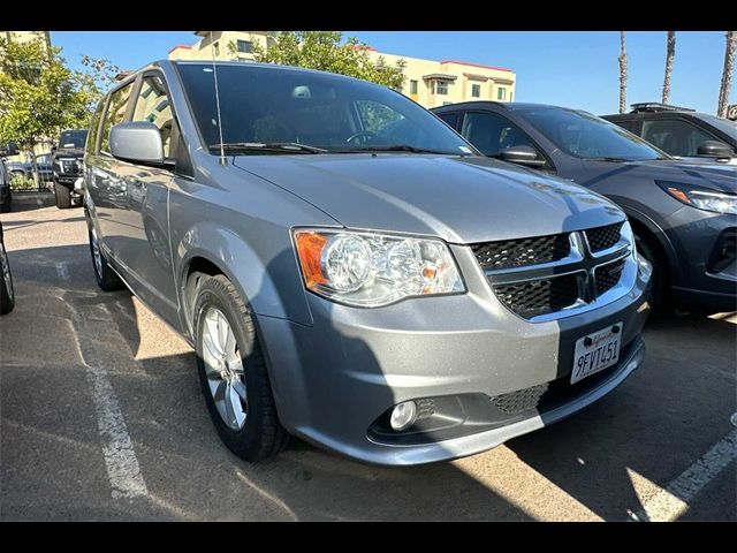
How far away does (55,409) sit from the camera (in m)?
2.78

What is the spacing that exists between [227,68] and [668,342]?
340 centimetres

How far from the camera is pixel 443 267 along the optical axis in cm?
180

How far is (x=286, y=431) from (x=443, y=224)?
1011mm

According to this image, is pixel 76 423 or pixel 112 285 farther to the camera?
pixel 112 285

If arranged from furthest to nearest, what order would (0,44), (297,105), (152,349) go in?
(0,44), (152,349), (297,105)

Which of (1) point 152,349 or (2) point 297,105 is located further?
(1) point 152,349

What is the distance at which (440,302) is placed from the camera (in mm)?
1760

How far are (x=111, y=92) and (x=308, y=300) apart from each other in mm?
3512

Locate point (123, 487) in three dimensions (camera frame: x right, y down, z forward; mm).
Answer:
(-991, 856, 2158)

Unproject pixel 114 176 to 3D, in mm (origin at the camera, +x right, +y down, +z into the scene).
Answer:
(-1685, -661, 3537)

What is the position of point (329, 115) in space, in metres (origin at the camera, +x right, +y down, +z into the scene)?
(-0.22, -0.90, 2.98)

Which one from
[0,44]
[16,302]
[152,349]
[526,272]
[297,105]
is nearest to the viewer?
[526,272]

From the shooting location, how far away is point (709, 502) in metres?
2.10

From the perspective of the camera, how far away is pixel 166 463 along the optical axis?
2.31 metres

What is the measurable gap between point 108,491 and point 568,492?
6.06ft

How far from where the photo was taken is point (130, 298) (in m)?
4.67

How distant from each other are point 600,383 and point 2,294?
14.2 feet

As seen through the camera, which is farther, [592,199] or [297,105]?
[297,105]

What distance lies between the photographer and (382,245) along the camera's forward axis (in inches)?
70.8

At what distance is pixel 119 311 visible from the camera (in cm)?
434

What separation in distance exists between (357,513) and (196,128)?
1.85 metres

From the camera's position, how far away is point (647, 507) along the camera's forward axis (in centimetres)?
207
